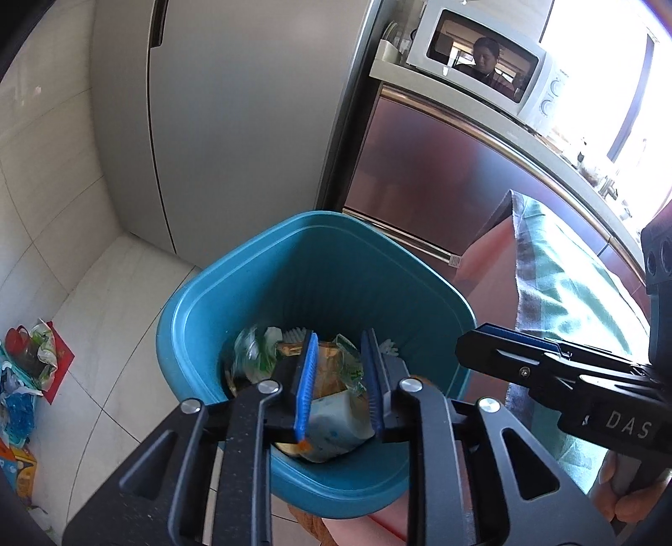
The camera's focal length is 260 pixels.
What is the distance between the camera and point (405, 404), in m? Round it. 0.07 metres
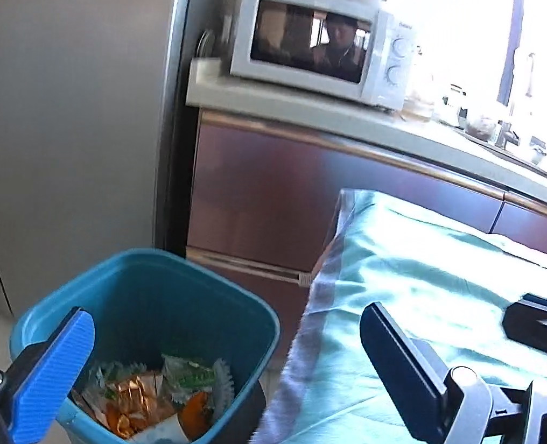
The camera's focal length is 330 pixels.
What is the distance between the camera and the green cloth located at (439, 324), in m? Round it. 0.25 metres
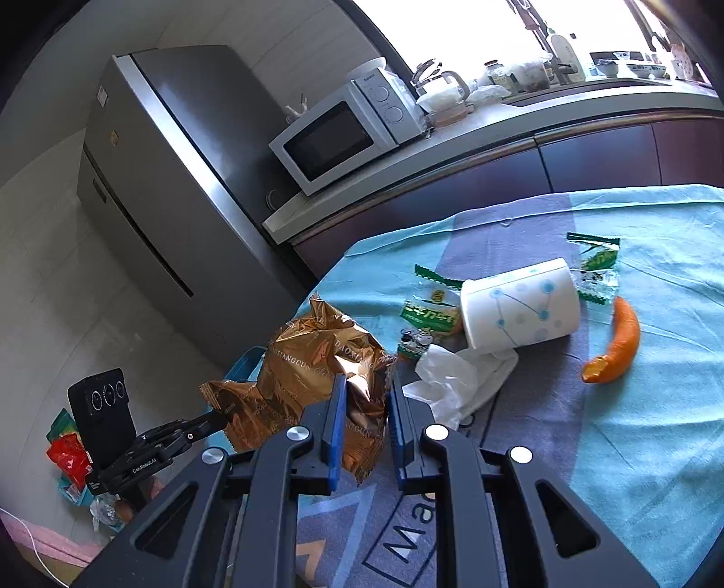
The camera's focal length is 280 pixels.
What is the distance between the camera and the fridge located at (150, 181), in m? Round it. 0.63 metres
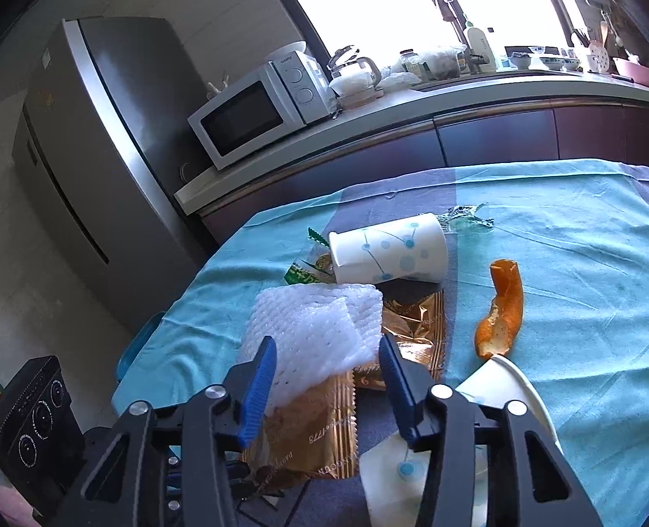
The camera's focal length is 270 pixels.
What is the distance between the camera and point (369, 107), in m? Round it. 0.64 metres
